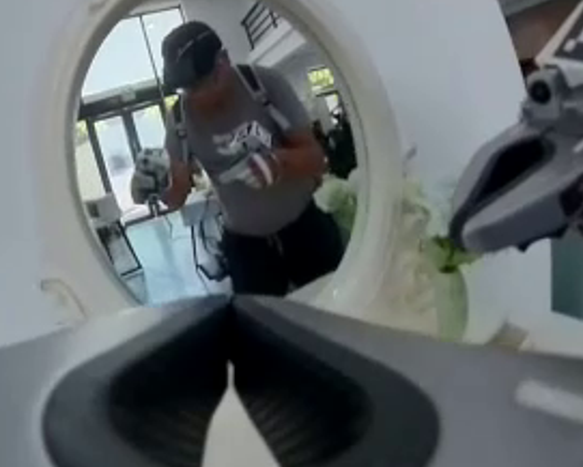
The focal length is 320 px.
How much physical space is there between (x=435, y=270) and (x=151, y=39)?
1.916 ft

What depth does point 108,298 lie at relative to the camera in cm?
40.4

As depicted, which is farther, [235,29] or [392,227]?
[392,227]

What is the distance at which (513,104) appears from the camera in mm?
829

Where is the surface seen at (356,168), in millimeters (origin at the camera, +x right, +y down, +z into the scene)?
(116, -110, 574)

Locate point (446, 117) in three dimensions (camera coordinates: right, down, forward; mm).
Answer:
(350, -236, 675)

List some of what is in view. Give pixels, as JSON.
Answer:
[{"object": "oval mirror", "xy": [192, 147]}]

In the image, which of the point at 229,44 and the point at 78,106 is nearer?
the point at 78,106

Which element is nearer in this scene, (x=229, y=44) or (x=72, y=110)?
(x=72, y=110)

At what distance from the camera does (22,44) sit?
0.29 m

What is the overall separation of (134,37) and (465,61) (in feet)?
2.48

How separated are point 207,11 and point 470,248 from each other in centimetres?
47.6

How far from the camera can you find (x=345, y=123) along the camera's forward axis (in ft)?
1.79

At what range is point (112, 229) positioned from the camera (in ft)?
1.40

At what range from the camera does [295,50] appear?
1.603 feet

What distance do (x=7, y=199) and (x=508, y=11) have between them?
28.231 ft

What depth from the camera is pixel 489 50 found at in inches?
29.74

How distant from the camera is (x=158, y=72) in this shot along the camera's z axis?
0.41 meters
